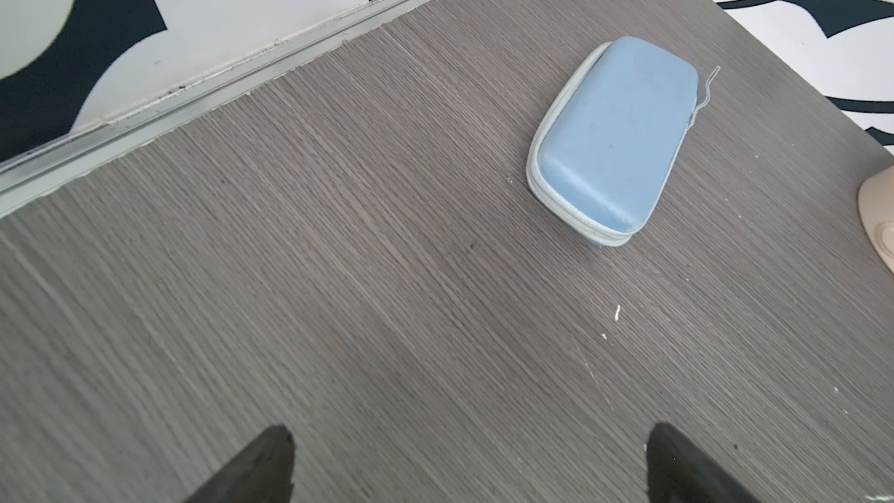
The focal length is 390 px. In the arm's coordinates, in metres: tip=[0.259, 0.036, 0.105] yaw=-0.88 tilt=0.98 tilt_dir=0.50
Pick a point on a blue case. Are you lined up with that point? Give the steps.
Blue case: at (621, 115)
Spot straight below the gripper: (396, 457)
Gap right in the picture ≈ 0.122 m
Gap up in the picture ≈ 0.176 m
Picture right, in the arm's axes = (cos(yaw), sin(yaw)) = (cos(-0.88), sin(-0.88)) = (0.637, -0.771)
Picture up, in the arm's axes = (-sin(yaw), cos(yaw)) = (0.771, 0.637)
Move = gap right · picture right + gap up · picture up = 0.122 · (0.637, -0.771) + 0.176 · (0.771, 0.637) = (0.213, 0.018) m
Goal = tip + move = (0.259, 0.036) + (0.213, 0.018) = (0.472, 0.054) m
Distance to move = √(0.213² + 0.018²) = 0.214 m
Lined up (within 0.02 m)? 0.214 ≥ 0.02, so no
